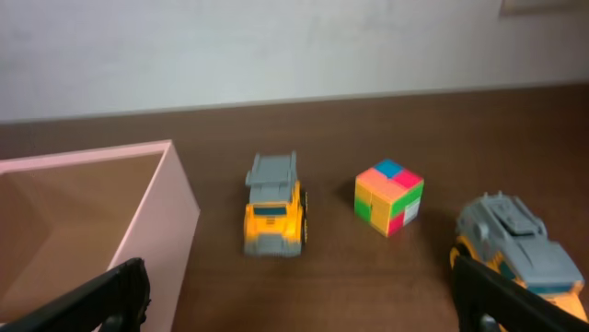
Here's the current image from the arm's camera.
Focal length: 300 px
fingers to the cube @ (389,185) how far about 230 millimeters
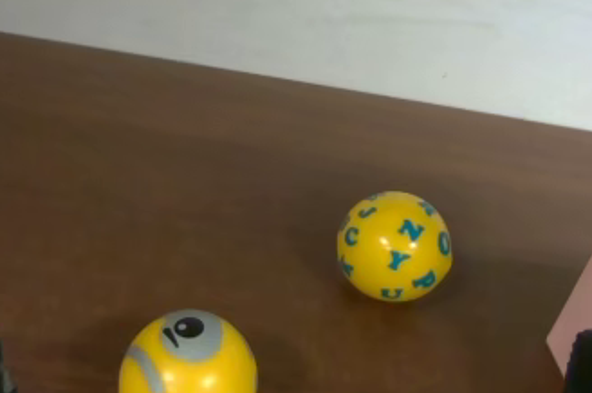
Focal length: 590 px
fingers to the yellow ball @ (190,363) how far about 146 millimeters
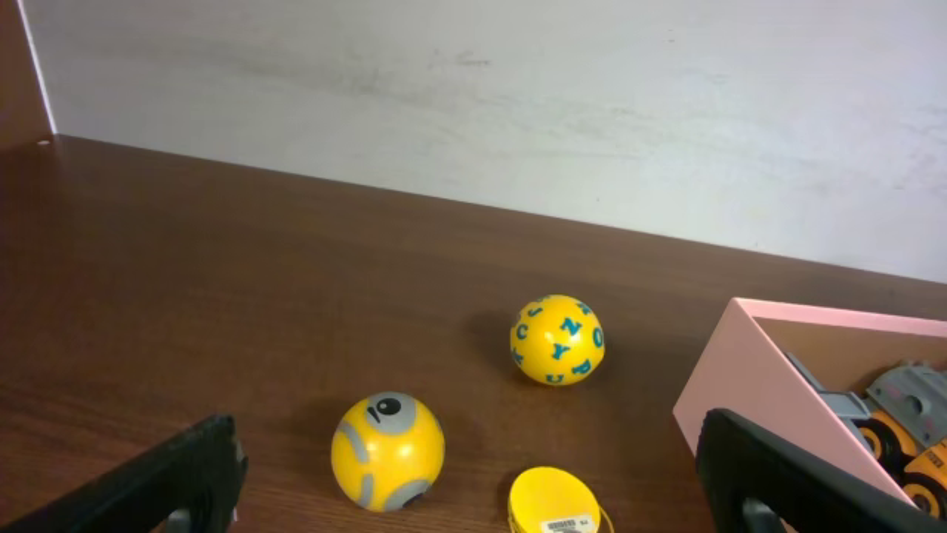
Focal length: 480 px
fingers to the yellow ball @ (389,436) how far about 145 millimeters
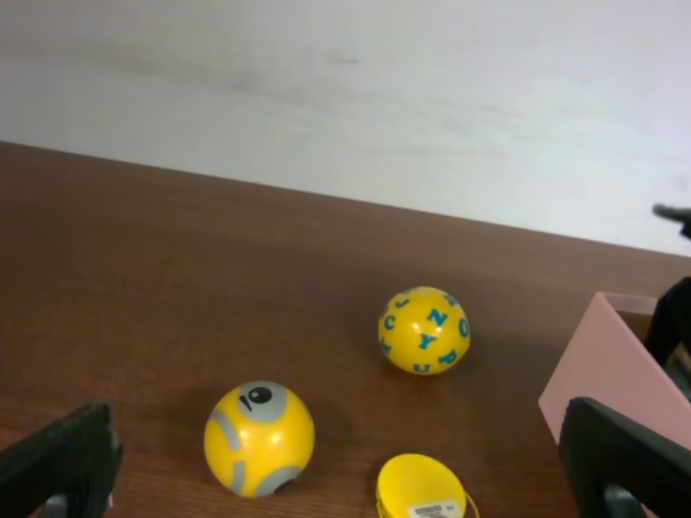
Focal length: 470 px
fingers to the yellow ball @ (261,423) how far about 146 millimeters
